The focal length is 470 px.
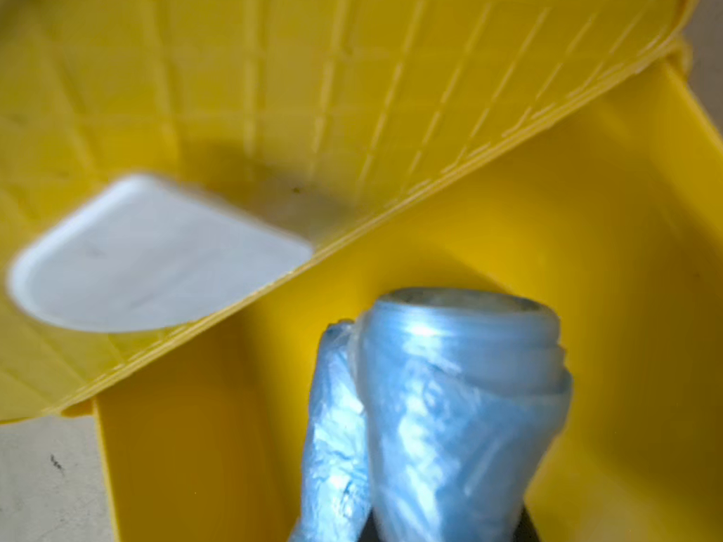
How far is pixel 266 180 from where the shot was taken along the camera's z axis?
0.268 feet

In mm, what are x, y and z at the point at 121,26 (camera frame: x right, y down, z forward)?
(-24, -23, 51)

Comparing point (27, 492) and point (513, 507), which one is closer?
point (513, 507)

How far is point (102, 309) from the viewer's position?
0.084 m

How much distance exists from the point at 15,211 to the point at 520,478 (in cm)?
8.0

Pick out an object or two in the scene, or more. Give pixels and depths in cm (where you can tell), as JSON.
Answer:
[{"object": "bottom drawer", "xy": [718, 406], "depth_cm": 12.7}, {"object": "light blue roll", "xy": [458, 406]}]

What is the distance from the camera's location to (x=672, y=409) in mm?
133

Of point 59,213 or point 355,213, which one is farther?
point 355,213

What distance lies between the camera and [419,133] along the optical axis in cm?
8.1

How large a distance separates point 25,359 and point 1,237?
0.048 metres

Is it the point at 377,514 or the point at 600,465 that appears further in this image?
the point at 600,465

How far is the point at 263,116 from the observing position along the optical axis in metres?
0.068

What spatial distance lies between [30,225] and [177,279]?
0.78 inches

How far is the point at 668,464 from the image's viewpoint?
0.433 ft

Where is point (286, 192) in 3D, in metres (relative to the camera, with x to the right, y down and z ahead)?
(-0.012, -0.013, 0.086)

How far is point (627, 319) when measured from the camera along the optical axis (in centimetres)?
14.1

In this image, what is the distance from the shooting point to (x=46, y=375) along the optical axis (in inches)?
4.95

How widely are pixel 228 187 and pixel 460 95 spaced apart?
0.040 metres
